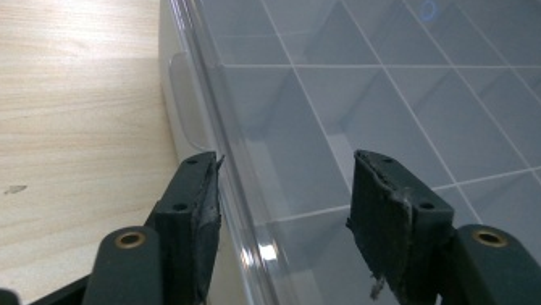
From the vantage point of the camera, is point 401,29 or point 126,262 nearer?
point 126,262

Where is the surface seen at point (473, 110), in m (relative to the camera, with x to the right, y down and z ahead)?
(0.123, -0.025, 0.216)

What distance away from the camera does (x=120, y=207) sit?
17.3 centimetres

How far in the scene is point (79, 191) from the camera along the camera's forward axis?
170mm

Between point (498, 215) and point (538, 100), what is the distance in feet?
0.37

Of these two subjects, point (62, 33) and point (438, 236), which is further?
point (62, 33)

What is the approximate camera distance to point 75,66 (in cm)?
20.8

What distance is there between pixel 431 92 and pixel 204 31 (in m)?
0.14

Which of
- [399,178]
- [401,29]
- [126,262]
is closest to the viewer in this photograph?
[126,262]

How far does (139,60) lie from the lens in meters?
0.23

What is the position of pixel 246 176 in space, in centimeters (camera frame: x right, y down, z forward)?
(-0.7, 0.6, 9.3)

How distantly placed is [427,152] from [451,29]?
4.79 inches

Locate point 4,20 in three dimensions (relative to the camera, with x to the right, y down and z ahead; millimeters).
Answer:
(-163, -81, 208)

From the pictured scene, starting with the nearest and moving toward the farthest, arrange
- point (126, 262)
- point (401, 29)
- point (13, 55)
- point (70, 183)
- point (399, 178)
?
point (126, 262), point (399, 178), point (70, 183), point (13, 55), point (401, 29)

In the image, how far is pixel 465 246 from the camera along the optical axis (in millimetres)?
64

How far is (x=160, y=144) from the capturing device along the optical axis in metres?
0.20

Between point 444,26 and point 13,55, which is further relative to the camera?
point 444,26

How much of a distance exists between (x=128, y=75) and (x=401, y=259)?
7.84 inches

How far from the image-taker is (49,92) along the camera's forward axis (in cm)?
19.3

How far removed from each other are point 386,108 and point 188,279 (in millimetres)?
151

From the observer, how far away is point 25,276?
144 millimetres

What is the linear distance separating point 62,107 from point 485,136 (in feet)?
0.79

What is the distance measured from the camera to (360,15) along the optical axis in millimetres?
226
